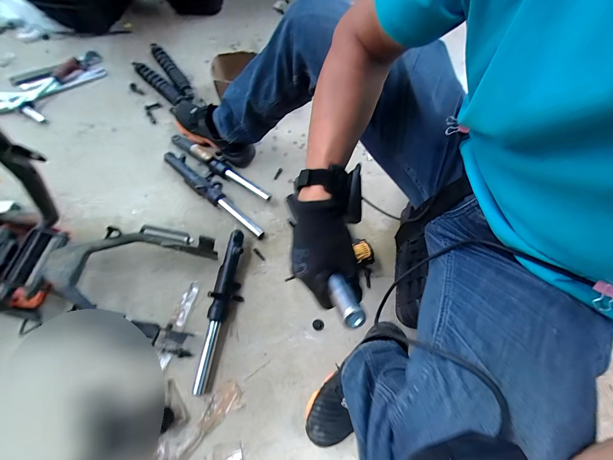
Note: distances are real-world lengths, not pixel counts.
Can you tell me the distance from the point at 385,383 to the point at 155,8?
4.945 ft

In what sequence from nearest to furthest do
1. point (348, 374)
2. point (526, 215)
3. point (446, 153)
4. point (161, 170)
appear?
point (526, 215)
point (446, 153)
point (348, 374)
point (161, 170)

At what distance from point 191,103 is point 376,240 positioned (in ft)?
2.275

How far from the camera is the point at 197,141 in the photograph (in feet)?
2.726

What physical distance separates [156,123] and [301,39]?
624 mm

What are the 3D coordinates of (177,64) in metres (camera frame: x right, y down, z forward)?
(-0.445, -0.573, 0.973)

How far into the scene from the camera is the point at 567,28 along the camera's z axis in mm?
153

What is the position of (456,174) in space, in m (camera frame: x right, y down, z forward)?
(0.203, -0.076, 0.382)

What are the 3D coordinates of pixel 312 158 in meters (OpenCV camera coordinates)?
(0.007, -0.087, 0.342)

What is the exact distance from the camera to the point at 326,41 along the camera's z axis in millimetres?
464

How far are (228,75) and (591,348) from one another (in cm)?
105.4

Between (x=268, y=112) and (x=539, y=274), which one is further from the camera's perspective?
(x=268, y=112)

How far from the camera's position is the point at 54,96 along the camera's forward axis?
3.083 feet

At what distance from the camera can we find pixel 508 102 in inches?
7.70

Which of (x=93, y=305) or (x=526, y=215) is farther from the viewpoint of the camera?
(x=93, y=305)

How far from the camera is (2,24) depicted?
1.077m

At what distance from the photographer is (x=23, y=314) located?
0.626 metres

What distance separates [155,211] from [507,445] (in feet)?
2.721

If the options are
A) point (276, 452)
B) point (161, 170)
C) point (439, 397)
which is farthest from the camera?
point (161, 170)

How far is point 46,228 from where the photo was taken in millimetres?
594

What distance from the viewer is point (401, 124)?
44.3 centimetres

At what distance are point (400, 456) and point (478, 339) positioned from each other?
0.399 ft

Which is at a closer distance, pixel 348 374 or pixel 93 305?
pixel 348 374
